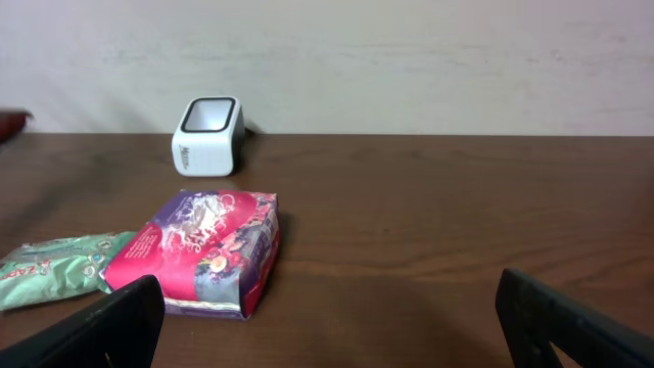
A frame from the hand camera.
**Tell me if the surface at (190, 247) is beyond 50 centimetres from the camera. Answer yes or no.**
no

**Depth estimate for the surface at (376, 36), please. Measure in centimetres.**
51.8 centimetres

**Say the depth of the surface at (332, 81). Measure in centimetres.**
56.1 centimetres

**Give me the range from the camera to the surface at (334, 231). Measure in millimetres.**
375 millimetres

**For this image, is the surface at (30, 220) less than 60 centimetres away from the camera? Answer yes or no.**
yes

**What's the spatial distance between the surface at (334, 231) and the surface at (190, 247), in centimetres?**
15.9 centimetres

